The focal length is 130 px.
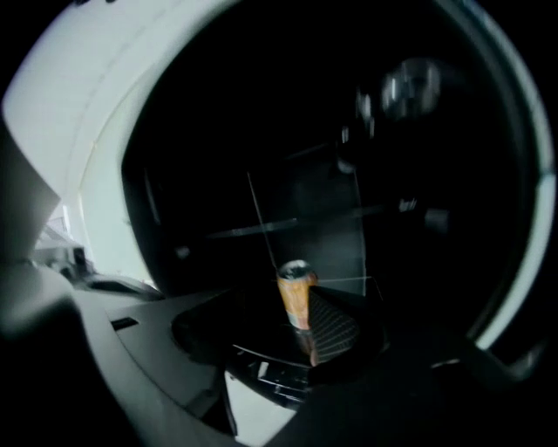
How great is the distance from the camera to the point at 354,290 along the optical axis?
340 millimetres

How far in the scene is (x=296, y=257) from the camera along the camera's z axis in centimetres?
37.3

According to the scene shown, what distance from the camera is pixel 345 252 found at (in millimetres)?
329

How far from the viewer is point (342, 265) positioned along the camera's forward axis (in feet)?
1.111

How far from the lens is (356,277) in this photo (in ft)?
1.090

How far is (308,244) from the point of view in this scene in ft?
1.160

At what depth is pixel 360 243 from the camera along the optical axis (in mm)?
312

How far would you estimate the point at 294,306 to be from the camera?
18.7 cm

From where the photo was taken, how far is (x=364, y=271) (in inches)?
12.64
